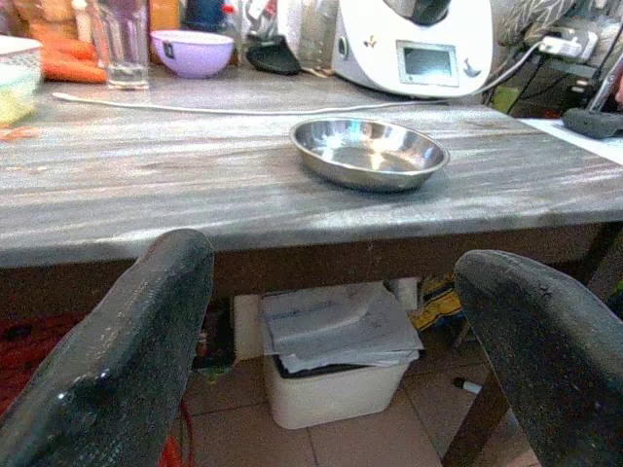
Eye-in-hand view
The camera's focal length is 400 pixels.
Q: how much further is the spot at (29,77) than the spot at (589,310) from the cam
Reply in plain English.
A: Relative to the spot at (589,310), the spot at (29,77) is further back by 0.353 metres.
Q: Which one is deeper in the image, the spot at (182,233) or the spot at (327,48)? Reply in plain English.
A: From the camera's viewpoint, the farther of the spot at (327,48) and the spot at (182,233) is the spot at (327,48).
Q: What is the distance between the camera and the spot at (155,341)? Reply in plain English.
A: The spot at (155,341) appears at a camera distance of 0.066 metres.
Q: Give me the range from the camera to the spot at (369,365). Reply in plain English.
A: The spot at (369,365) lies at roughly 0.807 metres from the camera.
